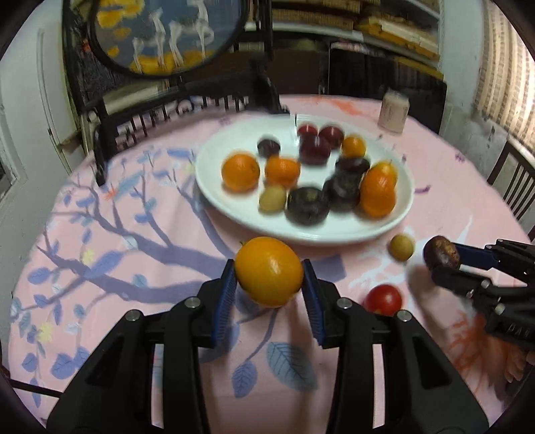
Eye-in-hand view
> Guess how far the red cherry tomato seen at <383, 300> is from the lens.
About 11.6 cm.
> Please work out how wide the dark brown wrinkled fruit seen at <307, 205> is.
I'd say 3.8 cm.
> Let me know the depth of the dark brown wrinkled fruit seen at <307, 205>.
That's 17.4 cm.
